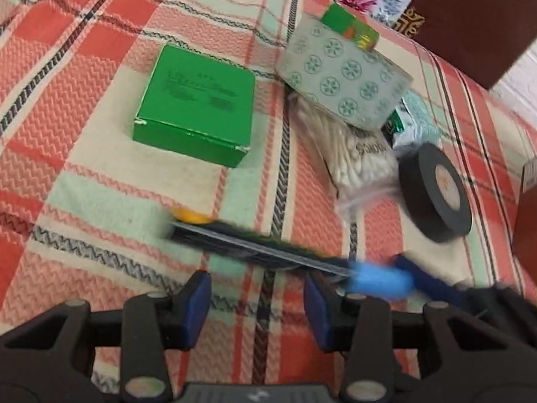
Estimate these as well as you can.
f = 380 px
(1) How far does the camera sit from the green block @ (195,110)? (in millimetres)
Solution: About 180 mm.
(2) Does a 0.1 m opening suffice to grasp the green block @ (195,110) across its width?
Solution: Yes.
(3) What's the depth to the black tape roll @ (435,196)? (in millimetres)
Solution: About 225 mm.
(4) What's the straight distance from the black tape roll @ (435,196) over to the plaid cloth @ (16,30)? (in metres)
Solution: About 0.285 m.
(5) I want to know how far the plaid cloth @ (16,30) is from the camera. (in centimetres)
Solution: About 17.9 cm.
